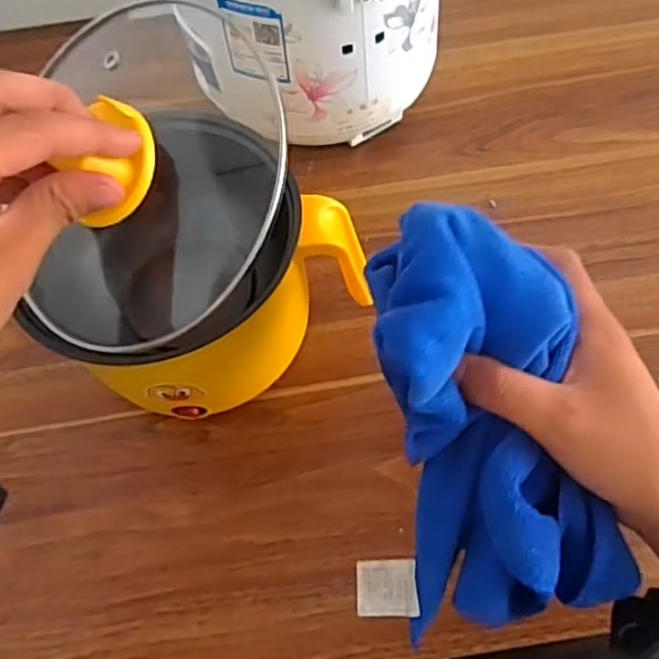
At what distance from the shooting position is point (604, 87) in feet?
1.90

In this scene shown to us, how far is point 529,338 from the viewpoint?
0.950ft

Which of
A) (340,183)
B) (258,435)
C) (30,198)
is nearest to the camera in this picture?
(30,198)

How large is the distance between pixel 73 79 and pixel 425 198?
13.87 inches

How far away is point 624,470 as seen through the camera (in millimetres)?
279

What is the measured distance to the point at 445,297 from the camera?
268 millimetres

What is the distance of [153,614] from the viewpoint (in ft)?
1.39

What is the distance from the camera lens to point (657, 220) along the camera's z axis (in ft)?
1.66

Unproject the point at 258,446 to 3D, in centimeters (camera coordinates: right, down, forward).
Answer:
(-4.7, 7.8, 46.3)

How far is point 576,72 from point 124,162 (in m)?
0.47

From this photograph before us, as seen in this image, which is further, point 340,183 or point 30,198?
point 340,183

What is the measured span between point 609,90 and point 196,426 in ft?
1.49

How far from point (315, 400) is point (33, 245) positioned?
25.1 centimetres

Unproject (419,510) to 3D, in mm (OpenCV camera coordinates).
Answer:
(44, 87, 329)

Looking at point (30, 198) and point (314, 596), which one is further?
point (314, 596)

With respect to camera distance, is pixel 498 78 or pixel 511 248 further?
pixel 498 78

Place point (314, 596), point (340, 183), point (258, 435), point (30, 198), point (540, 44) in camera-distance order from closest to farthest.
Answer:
point (30, 198)
point (314, 596)
point (258, 435)
point (340, 183)
point (540, 44)

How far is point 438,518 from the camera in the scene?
0.32 meters

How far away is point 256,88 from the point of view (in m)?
0.50

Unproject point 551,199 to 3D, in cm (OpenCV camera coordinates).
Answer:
(17.7, -10.3, 52.0)

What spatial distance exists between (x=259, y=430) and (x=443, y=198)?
234 millimetres

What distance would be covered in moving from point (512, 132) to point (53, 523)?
1.510 ft

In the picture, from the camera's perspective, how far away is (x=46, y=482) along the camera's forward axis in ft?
1.54
